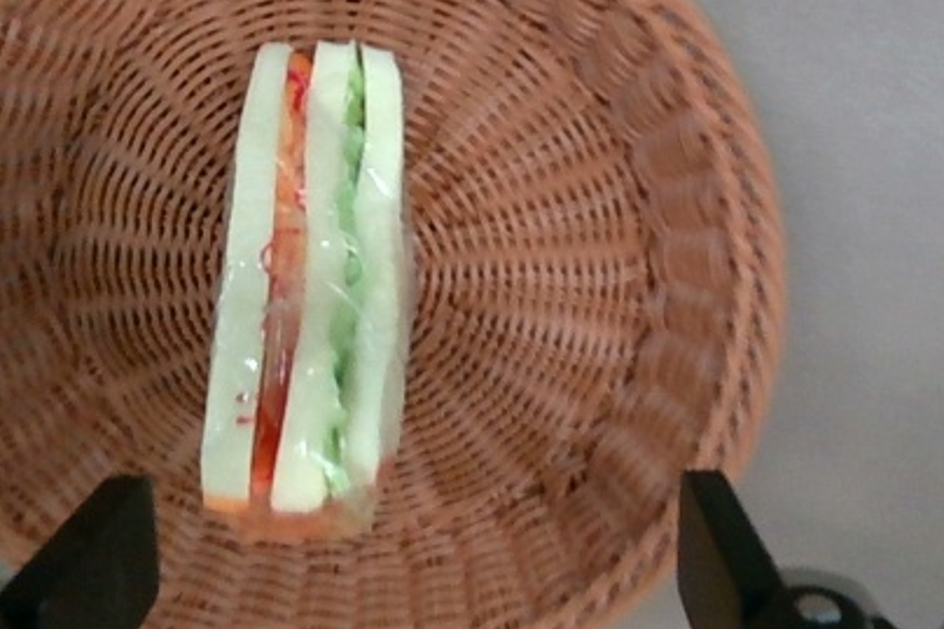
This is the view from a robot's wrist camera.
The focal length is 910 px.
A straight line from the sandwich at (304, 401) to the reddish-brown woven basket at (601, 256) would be 0.130 meters long.
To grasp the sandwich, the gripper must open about 0.053 meters.
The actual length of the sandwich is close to 0.151 meters.
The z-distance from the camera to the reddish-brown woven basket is 0.327 meters.
